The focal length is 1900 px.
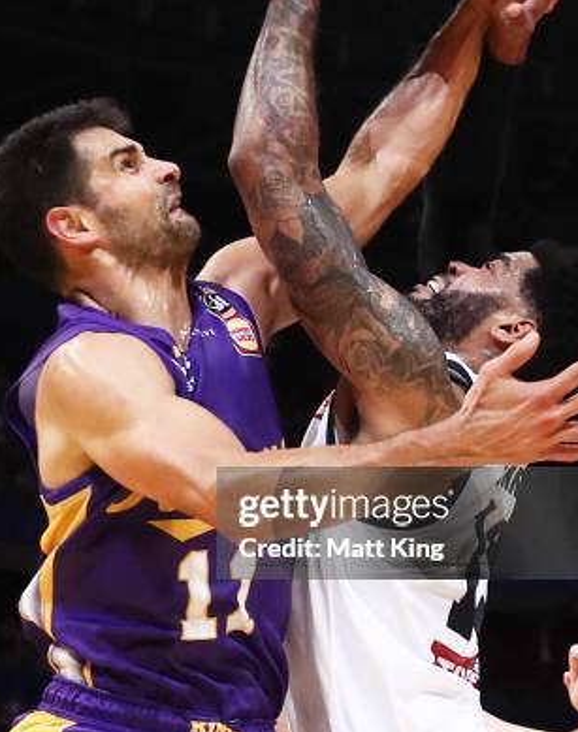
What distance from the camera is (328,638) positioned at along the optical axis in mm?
3637

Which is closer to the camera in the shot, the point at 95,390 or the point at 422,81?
the point at 95,390

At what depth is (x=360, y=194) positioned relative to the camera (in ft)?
12.8

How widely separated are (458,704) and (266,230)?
1.01 meters

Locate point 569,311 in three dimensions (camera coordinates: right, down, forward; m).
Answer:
(0.58, -0.11, 3.91)

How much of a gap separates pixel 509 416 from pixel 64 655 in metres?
0.95

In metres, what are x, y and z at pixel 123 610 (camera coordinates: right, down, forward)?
(-0.29, 0.42, 3.27)

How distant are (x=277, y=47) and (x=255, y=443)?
2.54 ft

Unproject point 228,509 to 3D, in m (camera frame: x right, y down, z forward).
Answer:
(-0.10, 0.23, 3.05)

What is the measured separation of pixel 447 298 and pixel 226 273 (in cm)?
46

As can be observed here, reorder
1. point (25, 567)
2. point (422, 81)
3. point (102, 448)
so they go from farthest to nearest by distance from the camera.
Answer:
point (25, 567), point (422, 81), point (102, 448)

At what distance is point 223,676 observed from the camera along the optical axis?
3.31 metres

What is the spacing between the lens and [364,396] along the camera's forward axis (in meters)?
3.45

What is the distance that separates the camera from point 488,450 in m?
2.92

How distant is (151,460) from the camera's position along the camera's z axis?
3.05 meters

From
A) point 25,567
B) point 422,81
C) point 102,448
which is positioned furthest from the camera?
point 25,567

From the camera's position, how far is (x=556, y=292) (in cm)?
393

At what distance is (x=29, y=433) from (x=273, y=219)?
1.97 ft

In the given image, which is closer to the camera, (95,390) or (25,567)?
(95,390)

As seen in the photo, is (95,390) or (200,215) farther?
(200,215)

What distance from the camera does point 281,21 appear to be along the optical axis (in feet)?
12.1

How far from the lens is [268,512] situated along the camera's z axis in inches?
120

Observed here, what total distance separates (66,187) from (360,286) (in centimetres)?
60
